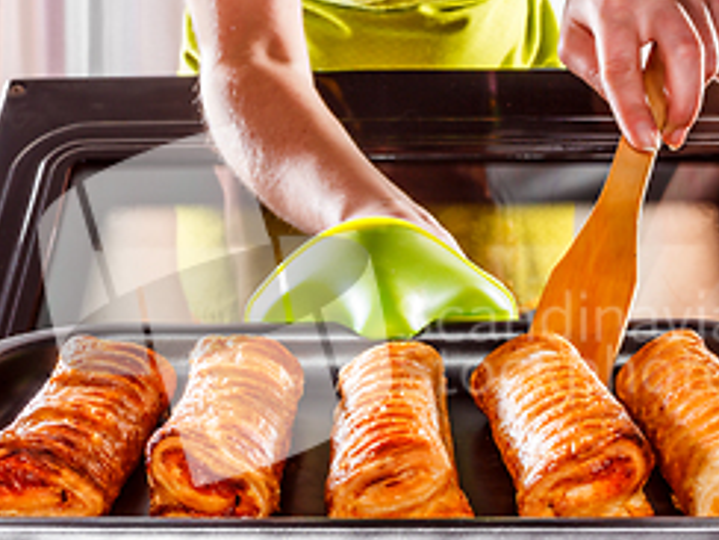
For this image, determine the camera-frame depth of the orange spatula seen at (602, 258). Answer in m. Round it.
The camera is 0.59 m from the orange spatula seen at (602, 258).
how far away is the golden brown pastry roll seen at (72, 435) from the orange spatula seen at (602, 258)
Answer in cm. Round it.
They're about 26 cm apart.
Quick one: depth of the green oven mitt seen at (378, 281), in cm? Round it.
About 62 cm from the camera.
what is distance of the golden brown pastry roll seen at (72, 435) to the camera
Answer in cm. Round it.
About 50 cm from the camera.
